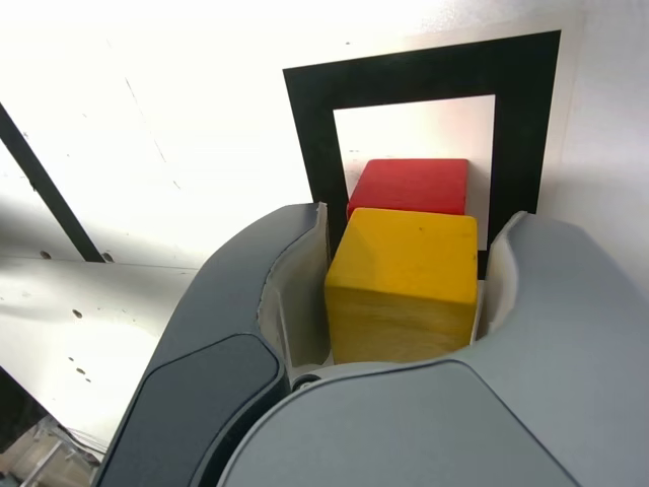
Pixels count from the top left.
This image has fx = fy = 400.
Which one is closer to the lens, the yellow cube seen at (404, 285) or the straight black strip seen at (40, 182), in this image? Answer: Looks like the yellow cube.
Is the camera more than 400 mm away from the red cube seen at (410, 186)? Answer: No.
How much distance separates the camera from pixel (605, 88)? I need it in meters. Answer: Its depth is about 0.130 m.
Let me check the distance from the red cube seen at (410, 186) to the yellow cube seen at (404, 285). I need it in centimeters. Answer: Roughly 5.5 cm.
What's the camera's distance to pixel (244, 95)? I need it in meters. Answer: I'd estimate 0.170 m.
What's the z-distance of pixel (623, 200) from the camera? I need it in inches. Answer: 5.9 in, roughly.
